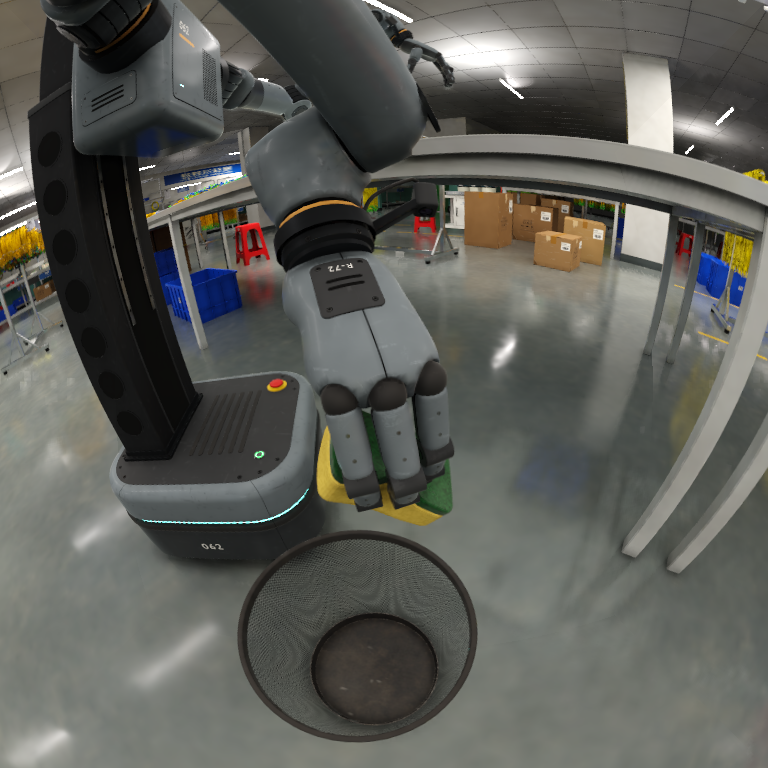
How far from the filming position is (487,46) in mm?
2604

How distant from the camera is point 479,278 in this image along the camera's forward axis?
2.389 m

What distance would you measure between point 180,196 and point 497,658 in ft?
44.013

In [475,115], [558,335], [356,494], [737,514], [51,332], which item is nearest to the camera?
[356,494]

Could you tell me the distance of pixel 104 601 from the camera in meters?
0.495

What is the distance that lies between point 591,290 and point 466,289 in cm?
100.6

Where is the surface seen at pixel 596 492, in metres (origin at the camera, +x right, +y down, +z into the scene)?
(0.546, 0.279, 0.732)

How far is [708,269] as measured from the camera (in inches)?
99.60

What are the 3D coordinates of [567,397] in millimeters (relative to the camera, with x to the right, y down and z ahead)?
(646, 48, 1086)

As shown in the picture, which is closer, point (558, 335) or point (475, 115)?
point (558, 335)

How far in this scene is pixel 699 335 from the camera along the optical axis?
150.0 centimetres

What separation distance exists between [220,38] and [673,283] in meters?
5.329

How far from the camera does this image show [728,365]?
12.59 inches

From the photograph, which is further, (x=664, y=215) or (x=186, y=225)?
(x=186, y=225)

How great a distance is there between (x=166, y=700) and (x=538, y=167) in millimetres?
1103

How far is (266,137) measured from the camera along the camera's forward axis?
0.591 ft

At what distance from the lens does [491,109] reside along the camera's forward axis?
18.834 ft

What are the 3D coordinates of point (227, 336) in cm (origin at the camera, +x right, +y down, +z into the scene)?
(-86.1, -26.1, 173.6)

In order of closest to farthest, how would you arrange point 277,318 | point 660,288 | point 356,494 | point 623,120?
point 356,494 → point 660,288 → point 277,318 → point 623,120

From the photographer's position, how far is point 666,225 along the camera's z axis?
8.802ft

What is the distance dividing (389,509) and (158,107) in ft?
1.714

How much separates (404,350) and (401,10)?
4003mm
